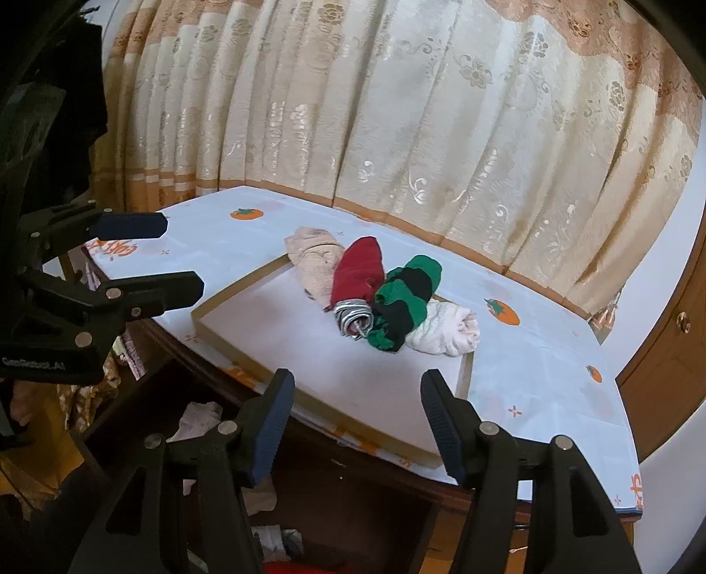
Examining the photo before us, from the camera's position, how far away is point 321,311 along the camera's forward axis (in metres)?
0.362

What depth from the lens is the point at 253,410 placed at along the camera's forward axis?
0.274 feet

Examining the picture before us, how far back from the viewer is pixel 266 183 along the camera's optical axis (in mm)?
762

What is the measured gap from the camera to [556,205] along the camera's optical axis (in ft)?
1.540

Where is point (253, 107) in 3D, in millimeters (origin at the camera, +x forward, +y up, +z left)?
(611, 591, 310)

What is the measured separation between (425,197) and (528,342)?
0.412 metres

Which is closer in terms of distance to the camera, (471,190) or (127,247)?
(127,247)

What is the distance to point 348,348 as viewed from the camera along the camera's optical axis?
0.320 metres

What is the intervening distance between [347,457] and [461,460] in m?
0.182

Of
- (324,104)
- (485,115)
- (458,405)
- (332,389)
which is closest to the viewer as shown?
(458,405)

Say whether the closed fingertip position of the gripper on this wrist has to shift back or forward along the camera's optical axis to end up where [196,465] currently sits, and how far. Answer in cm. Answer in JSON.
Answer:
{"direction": "back", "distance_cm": 7.0}

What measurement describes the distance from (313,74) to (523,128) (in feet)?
1.762

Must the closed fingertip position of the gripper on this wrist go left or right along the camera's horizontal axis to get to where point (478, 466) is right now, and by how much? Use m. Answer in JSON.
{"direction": "right", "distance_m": 0.034}

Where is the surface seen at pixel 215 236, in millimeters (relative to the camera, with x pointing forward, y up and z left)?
(471, 132, 278)

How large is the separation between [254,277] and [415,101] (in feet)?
1.754

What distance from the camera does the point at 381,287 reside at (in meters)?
0.338

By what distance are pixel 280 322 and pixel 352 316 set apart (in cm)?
9.3

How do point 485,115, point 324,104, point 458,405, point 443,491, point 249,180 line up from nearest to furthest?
point 458,405, point 443,491, point 485,115, point 324,104, point 249,180

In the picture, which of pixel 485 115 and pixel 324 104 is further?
pixel 324 104

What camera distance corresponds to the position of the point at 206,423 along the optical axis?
11.30 inches

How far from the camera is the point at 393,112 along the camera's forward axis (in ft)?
1.716

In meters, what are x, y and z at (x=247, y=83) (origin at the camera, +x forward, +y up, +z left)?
(0.563, 0.662, 0.326)

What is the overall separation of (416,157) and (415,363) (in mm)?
487

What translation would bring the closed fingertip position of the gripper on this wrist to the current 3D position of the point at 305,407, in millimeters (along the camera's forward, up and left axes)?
(105, -59, 48)

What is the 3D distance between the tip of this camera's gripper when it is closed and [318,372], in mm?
162

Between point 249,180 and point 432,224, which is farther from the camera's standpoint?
point 249,180

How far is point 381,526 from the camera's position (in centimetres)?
26.2
